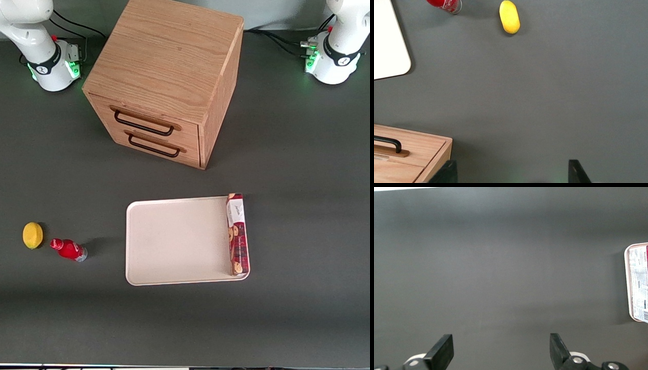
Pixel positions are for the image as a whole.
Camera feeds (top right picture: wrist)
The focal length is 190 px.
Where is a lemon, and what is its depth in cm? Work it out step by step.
Location: (509, 15)
Edges: (504, 0), (514, 33)
Apparent span = √((514 − 504)² + (33 − 0)²) = 34 px
Actual span ≈ 8.7 cm
Distance = focal length × actual span / apparent span = 190 × 8.7 / 34 = 48.6 cm
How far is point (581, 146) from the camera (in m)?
0.637
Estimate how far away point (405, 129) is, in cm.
58.6
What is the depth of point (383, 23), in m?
0.512
